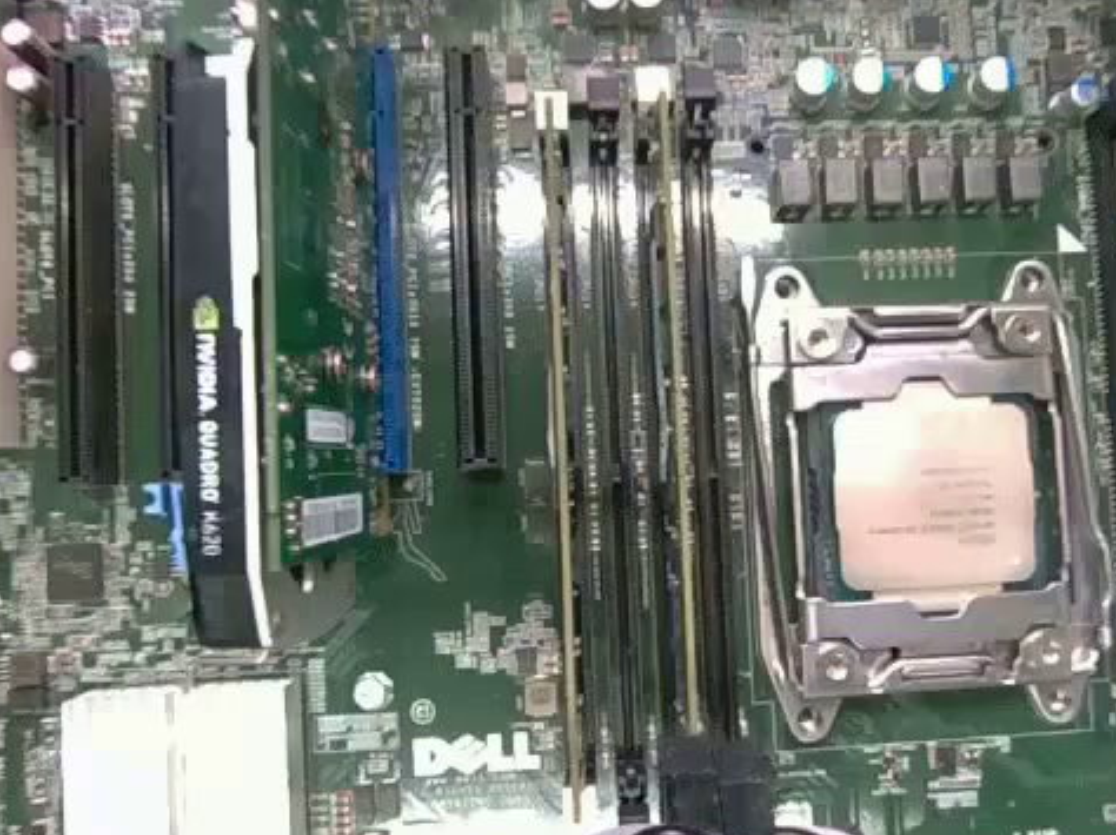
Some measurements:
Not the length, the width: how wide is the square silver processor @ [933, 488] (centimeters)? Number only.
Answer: 4
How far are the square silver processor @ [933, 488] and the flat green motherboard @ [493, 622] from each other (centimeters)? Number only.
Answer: 10
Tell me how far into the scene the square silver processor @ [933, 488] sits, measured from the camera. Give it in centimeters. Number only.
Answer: 20
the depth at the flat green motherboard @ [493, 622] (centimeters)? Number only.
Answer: 20
